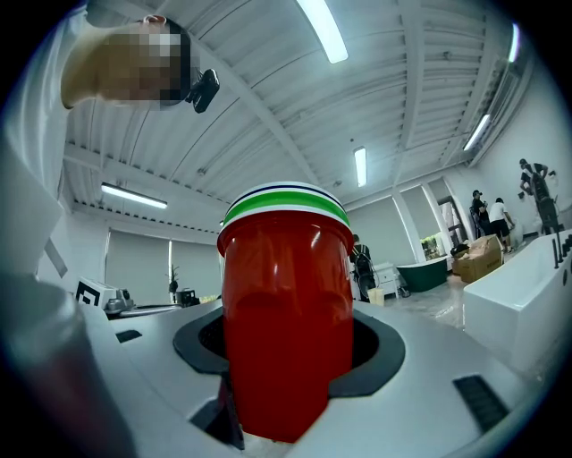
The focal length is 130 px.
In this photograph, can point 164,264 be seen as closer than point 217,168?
No

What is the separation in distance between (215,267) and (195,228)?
4.950 ft

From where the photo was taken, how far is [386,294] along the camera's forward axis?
8.346 feet

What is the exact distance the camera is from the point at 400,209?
3.004 m

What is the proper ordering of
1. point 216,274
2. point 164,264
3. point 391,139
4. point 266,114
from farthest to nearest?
point 216,274
point 164,264
point 391,139
point 266,114

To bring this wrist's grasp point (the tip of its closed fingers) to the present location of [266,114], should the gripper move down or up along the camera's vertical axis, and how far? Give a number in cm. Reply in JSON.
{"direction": "up", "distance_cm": 129.9}

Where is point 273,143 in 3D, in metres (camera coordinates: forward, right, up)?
(1.706, -0.189, 1.239)

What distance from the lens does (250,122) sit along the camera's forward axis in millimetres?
1341

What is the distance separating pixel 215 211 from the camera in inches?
121.15

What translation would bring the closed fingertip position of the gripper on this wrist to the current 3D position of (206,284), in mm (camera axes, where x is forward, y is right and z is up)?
(3729, -2597, -1656)

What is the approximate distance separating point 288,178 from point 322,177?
0.723m

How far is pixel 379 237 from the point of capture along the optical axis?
128.18 inches

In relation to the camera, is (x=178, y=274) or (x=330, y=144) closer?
(x=330, y=144)

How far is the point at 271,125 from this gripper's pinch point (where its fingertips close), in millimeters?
1741

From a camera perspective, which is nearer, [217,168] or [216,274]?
[217,168]

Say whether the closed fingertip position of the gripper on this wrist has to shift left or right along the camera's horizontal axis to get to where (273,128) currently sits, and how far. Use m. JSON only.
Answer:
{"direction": "left", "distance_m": 0.148}

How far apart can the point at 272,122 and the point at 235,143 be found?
60.1cm

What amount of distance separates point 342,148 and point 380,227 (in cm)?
247.3

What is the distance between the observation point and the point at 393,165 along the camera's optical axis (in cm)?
249.5

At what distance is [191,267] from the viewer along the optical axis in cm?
356.4

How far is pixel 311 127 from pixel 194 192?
2274mm

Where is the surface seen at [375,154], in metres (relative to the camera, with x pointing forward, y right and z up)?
(2.131, 1.713, 1.491)

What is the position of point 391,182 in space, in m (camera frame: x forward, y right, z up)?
(2.985, 2.783, 1.323)

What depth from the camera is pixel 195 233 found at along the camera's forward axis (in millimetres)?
3749

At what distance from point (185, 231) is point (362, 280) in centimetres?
477.2

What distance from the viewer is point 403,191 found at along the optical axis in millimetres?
3036

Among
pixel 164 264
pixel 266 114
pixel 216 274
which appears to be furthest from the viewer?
pixel 216 274
